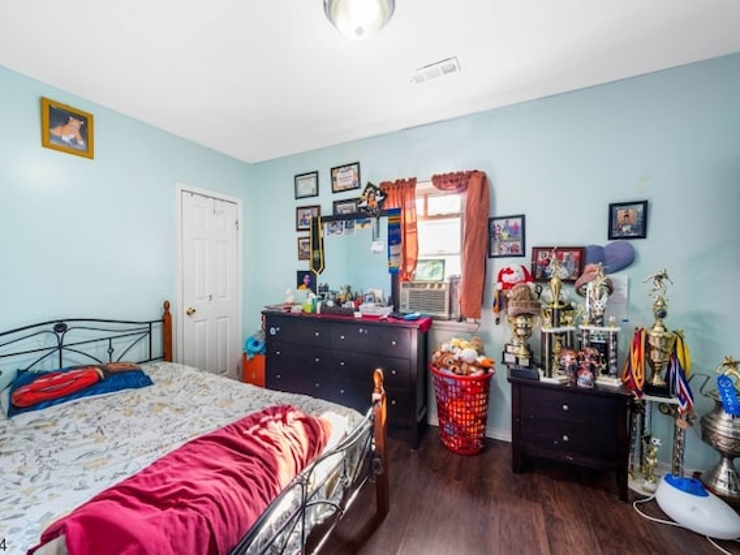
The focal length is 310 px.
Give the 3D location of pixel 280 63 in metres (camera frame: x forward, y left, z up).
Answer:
(1.99, 0.60, 1.41)

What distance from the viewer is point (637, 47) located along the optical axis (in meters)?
1.95

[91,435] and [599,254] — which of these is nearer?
[91,435]

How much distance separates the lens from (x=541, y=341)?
2350 millimetres

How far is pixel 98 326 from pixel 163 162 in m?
1.60

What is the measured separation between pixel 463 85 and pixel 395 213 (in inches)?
43.9

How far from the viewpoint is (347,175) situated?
319 centimetres

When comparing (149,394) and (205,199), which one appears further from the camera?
(205,199)

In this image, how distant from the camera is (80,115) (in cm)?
227

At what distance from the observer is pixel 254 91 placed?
7.62ft

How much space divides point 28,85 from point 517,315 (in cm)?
385

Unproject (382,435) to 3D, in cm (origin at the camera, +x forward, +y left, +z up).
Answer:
(166, -6, -85)

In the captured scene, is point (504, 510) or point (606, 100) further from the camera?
point (606, 100)

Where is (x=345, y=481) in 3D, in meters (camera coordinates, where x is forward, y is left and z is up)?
(1.46, 0.12, -0.97)

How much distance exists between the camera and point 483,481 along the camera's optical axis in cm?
210

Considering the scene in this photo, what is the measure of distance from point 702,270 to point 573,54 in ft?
5.31

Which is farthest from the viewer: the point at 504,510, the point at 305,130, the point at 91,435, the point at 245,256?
the point at 245,256

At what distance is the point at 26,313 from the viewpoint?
6.66 feet

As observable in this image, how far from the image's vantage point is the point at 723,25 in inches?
71.4

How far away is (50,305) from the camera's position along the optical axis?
2.14 metres

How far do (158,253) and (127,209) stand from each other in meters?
0.46

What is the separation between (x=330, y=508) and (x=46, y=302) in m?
2.48

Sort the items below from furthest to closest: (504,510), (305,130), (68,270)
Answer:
(305,130) > (68,270) > (504,510)
